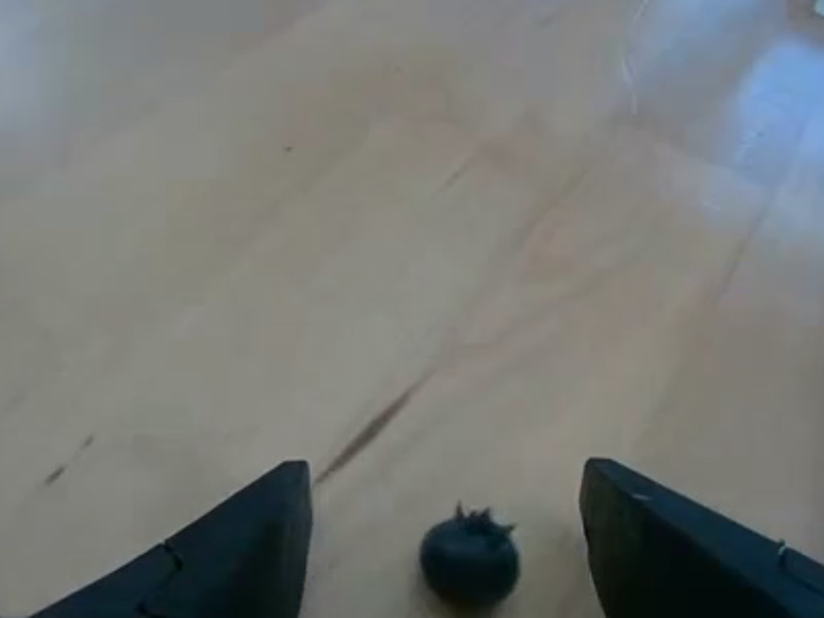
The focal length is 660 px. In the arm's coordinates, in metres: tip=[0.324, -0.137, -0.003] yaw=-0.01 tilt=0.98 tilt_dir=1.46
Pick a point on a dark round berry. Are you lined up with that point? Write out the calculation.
Dark round berry: at (470, 557)
Going straight down, the gripper lands at: (403, 536)
Error right in the picture ~ 0.010 m
Error up in the picture ~ -0.008 m
Picture right, in the arm's axes = (cos(yaw), sin(yaw)) = (cos(-0.01), sin(-0.01)) = (1.000, -0.010)
Picture up, in the arm's axes = (-sin(yaw), cos(yaw)) = (0.010, 1.000)
Move = error right * picture right + error up * picture up = 0.010 * (1.000, -0.010) + (-0.008) * (0.010, 1.000) = (0.010, -0.008) m
New position = tip + move = (0.324, -0.137) + (0.010, -0.008) = (0.334, -0.145) m
Length of the move = sqrt(0.010**2 + (-0.008)**2) = 0.013 m
Lined up (within 0.02 m)? 0.013 < 0.02, so yes
